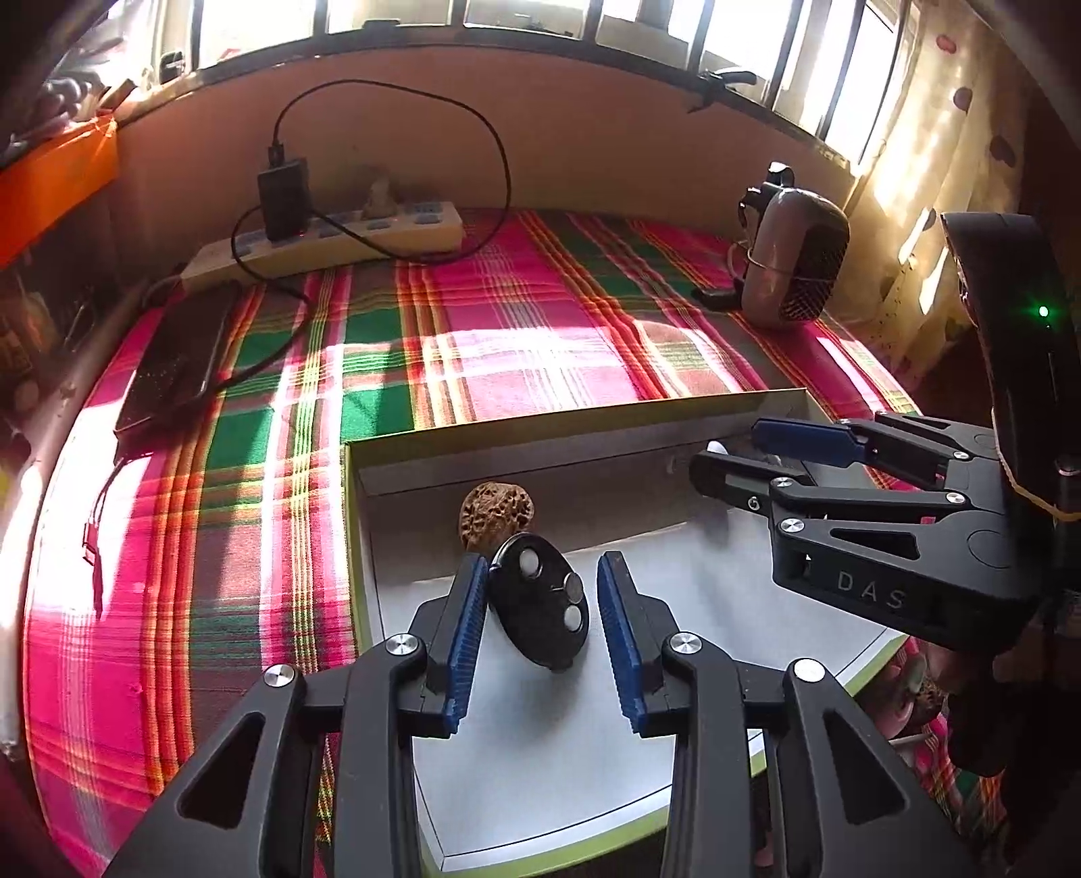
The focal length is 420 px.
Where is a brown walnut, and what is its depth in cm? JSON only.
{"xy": [497, 514], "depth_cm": 13.7}
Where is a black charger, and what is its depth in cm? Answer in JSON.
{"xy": [284, 199], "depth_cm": 24.4}
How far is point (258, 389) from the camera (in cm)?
19.4
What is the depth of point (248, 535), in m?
0.144
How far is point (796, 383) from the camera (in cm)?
27.8
